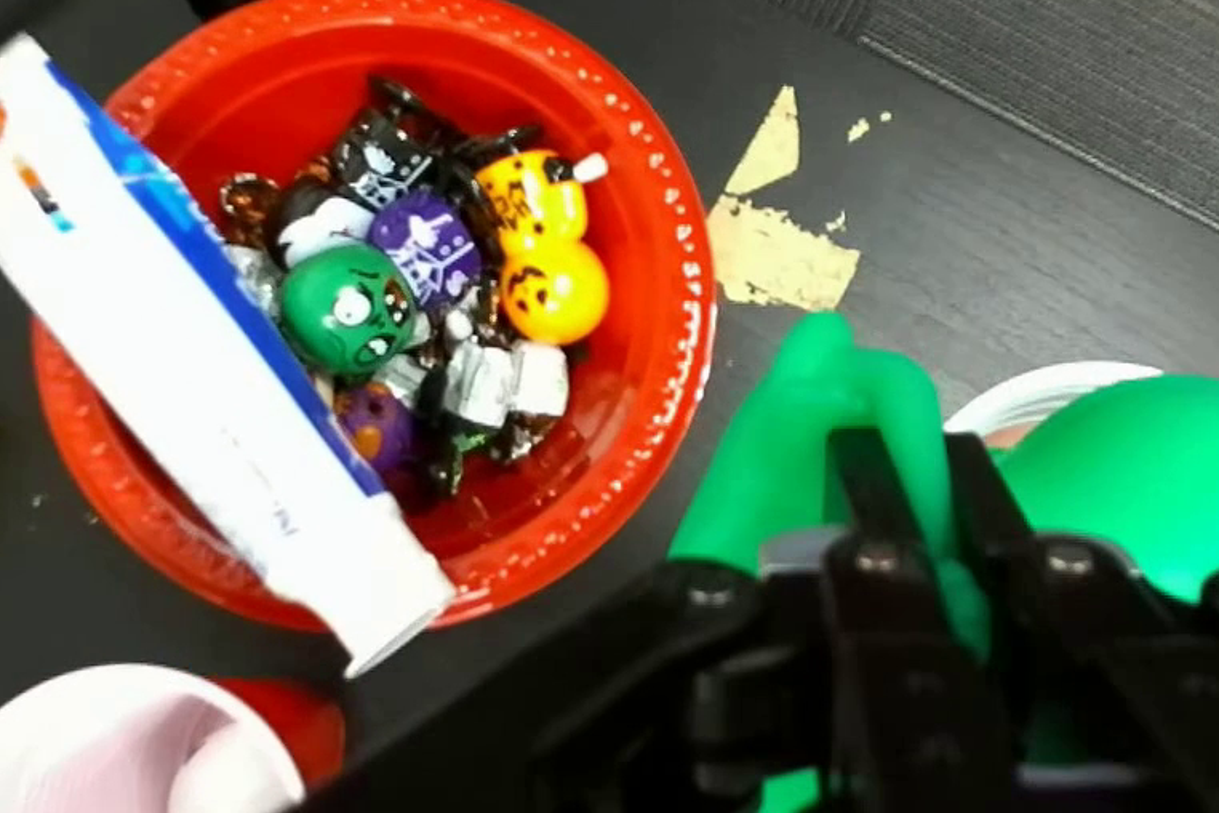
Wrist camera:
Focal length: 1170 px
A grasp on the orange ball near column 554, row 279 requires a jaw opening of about 30 millimeters.
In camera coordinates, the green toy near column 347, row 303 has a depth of 292 millimeters.
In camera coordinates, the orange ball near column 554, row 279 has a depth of 324 millimeters.
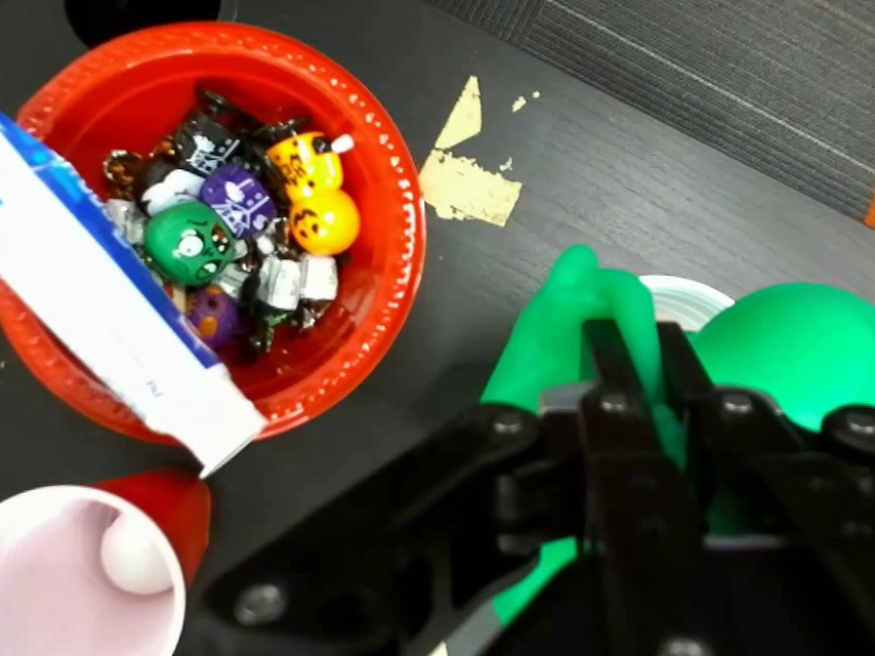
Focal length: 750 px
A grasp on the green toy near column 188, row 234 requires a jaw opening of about 33 millimeters.
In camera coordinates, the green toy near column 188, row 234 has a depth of 296 millimeters.
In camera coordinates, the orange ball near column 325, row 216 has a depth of 328 millimeters.
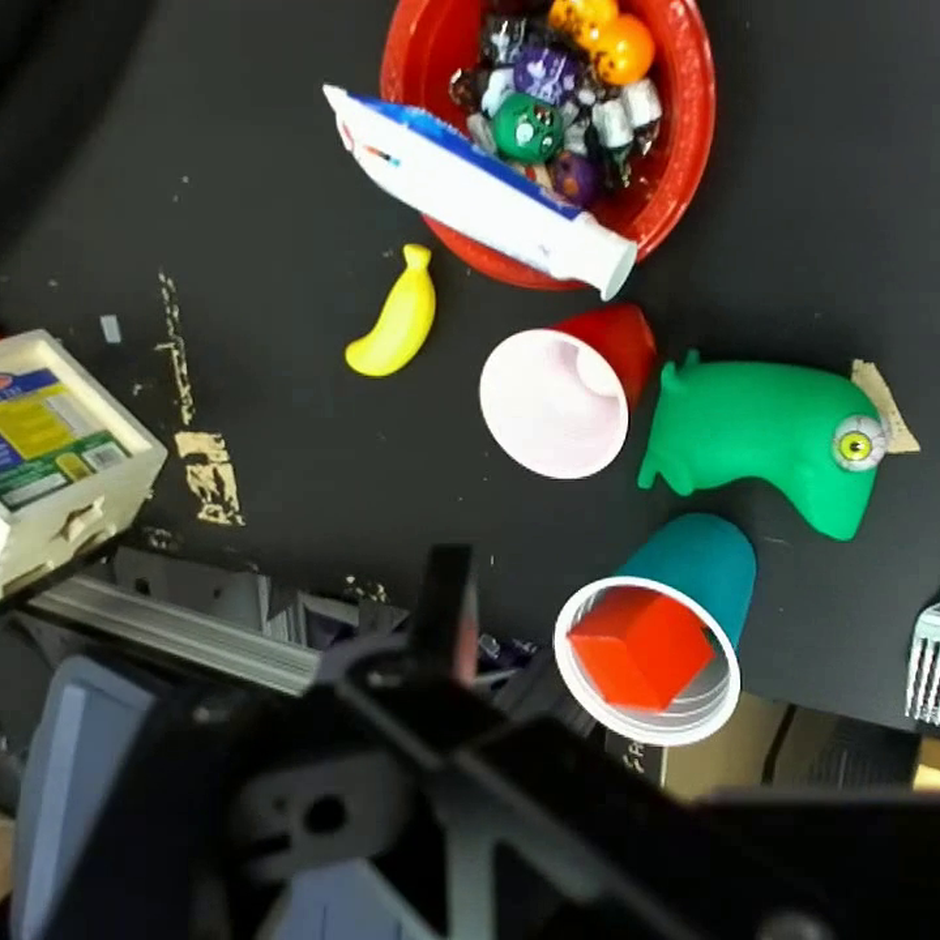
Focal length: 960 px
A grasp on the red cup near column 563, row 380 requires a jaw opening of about 89 millimeters.
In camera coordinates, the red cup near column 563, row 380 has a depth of 501 millimeters.
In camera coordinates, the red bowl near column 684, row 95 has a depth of 436 millimeters.
